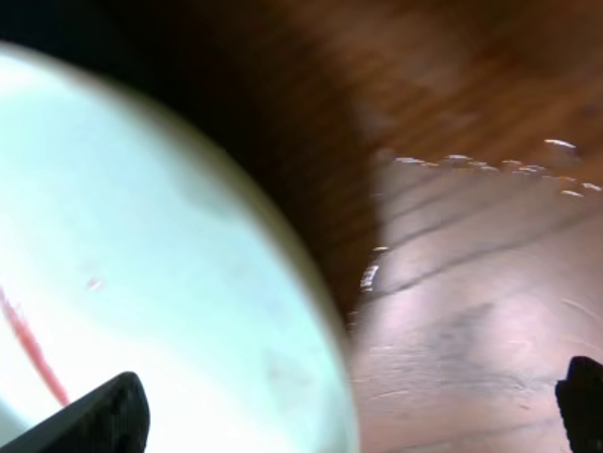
1. So how far is the spot at x=367, y=416 from the spot at x=33, y=263? I need it in mm.
133 mm
2. So how far is the spot at x=438, y=310 from the spot at x=173, y=392? I need it in mm.
104 mm
3. So how far is the spot at x=378, y=447 from the spot at x=200, y=319? I need it in mm.
89 mm
4. How much distance separates the camera from the spot at x=173, y=392? I need it in mm.
187 mm
5. Is the spot at x=438, y=310 nearer than 100 mm to the camera or not?
no
